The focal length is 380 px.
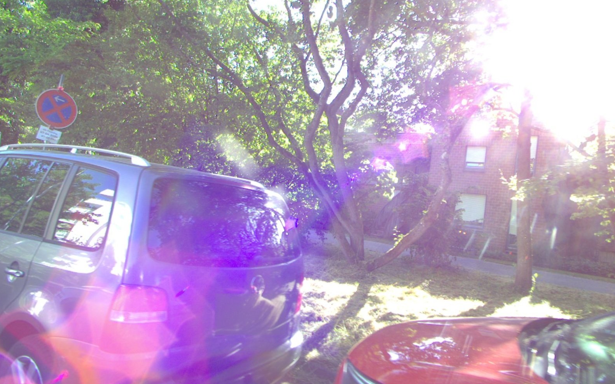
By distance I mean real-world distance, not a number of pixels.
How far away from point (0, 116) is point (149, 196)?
47.6 ft

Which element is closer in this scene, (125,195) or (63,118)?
(125,195)

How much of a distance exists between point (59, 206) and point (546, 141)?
1899cm

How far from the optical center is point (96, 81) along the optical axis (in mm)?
7276

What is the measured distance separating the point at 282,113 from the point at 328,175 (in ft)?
6.27

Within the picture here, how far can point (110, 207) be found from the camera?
213 cm

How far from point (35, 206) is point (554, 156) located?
62.1ft

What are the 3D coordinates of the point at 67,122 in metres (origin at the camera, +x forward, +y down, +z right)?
(6.50, -1.10, -3.94)

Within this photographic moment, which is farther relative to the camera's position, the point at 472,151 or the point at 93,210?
the point at 472,151

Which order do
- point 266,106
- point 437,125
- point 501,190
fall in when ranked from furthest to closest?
point 501,190
point 437,125
point 266,106

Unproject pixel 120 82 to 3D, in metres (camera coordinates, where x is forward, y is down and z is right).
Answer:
(6.89, -1.85, -3.26)

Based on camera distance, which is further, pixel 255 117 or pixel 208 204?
pixel 255 117

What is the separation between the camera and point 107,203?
1.93 meters

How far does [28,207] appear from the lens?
7.66 feet

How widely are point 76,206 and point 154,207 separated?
0.53m

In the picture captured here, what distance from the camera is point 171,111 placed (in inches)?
336

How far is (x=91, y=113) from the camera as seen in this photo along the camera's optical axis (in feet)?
22.9

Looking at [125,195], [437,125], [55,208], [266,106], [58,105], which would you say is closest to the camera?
[125,195]

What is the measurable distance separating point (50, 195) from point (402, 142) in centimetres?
2159

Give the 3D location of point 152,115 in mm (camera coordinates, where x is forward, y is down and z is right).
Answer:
(7340, -1381, -2897)

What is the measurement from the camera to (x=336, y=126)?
7684mm

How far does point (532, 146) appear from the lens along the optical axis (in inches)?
335

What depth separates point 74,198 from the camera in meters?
2.26
